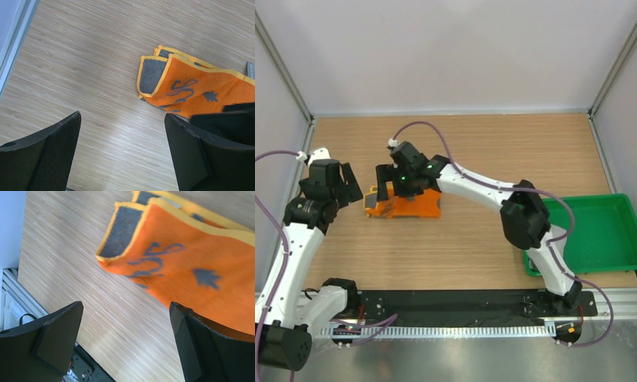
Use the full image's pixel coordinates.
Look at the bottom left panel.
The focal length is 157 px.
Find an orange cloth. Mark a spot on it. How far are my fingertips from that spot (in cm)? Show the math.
Where the fingertips would meet: at (125, 305), depth ≈ 14.9 cm
Orange cloth: at (191, 263), depth ≈ 19.8 cm
Ahead = object depth − fingertip depth = 19.8 − 14.9 = 4.9 cm
Right of the fingertips ≈ 8.3 cm
Down from the fingertips ≈ -4.7 cm
Distance = √(ahead² + right² + down²) = √(4.9² + 8.3² + (-4.7)²) = 10.7 cm
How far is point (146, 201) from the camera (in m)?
0.214
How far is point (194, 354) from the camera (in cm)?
9.3
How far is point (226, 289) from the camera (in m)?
0.187
